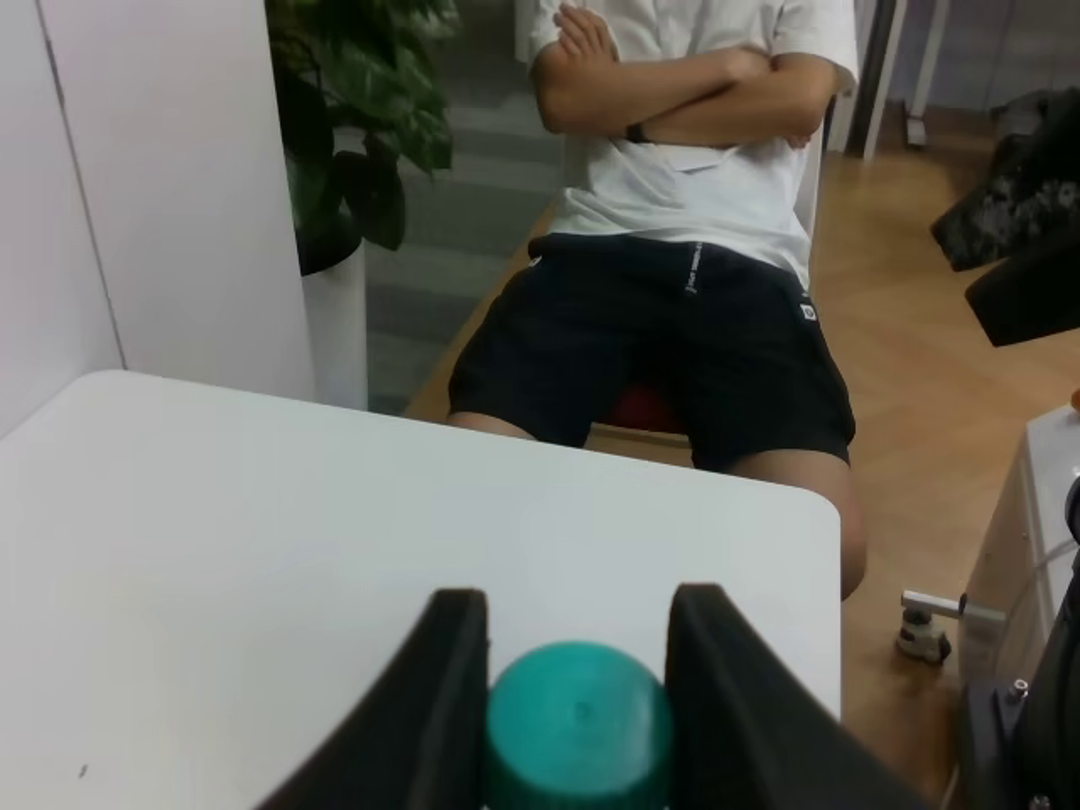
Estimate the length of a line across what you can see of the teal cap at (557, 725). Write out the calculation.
Real size ≈ 2.0 cm
Edge pixels: (486, 725), (672, 725)
Size in the image = 672 - 486 = 186 px
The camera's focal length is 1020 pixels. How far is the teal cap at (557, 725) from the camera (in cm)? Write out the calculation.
Distance from the camera = focal length * real size / size in the image = 1020 * 2.0 / 186 = 11.0 cm
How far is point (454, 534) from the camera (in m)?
0.63
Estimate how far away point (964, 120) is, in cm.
342.7
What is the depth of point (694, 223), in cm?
114.2
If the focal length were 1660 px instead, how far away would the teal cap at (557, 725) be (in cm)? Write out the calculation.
Distance from the camera = focal length * real size / size in the image = 1660 * 2.0 / 186 = 17.8 cm
